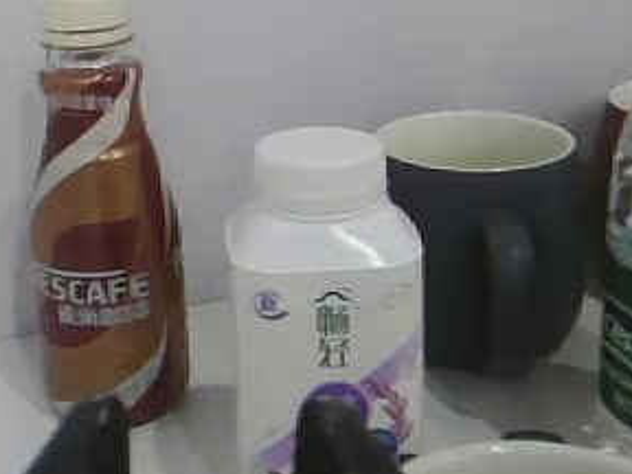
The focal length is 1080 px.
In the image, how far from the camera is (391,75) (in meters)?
0.501

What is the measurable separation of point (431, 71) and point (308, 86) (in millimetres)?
62

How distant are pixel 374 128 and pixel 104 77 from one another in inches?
6.99

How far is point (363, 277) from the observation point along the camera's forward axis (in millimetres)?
310

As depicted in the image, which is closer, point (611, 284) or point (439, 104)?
point (611, 284)

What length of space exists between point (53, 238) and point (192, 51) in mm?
123

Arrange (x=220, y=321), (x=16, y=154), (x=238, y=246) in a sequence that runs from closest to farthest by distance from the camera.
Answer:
(x=238, y=246) < (x=16, y=154) < (x=220, y=321)

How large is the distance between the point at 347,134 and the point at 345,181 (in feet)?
0.089

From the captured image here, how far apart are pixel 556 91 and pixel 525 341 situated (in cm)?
18.8

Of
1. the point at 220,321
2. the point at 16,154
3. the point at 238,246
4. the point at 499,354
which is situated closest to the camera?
the point at 238,246

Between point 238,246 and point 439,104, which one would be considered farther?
point 439,104

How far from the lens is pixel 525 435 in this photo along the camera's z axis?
39.9 cm

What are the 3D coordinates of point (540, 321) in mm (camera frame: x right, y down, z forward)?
(82, 31, 416)

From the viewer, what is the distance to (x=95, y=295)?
14.76 inches

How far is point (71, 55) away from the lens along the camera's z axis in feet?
1.170

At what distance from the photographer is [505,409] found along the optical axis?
1.367ft

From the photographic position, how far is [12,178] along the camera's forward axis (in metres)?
0.442

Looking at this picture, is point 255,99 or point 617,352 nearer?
point 617,352

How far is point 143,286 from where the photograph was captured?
1.249 feet

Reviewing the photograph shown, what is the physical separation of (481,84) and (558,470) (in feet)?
1.022

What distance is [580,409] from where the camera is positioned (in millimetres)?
417

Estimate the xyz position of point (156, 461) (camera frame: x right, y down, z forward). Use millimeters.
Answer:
(-56, 79, 378)

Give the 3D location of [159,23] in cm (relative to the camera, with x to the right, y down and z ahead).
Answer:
(-6.6, -9.0, 44.8)
